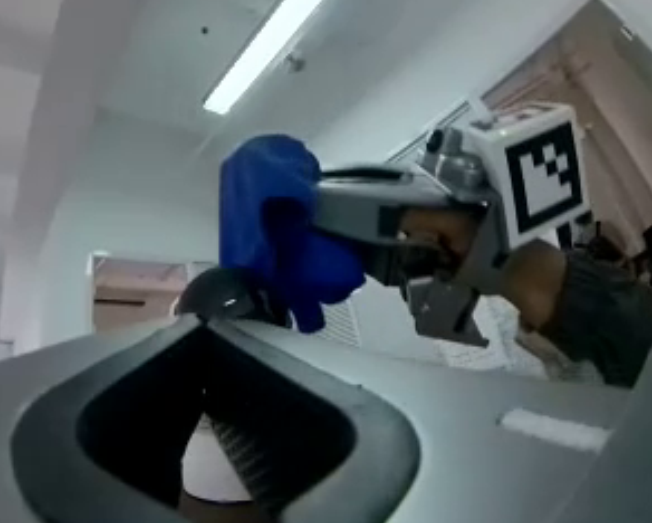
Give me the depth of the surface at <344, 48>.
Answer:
2.51 m
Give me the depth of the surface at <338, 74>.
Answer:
2.59 m
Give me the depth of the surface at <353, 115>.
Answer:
2.53 m
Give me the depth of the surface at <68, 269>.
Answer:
2.27 m
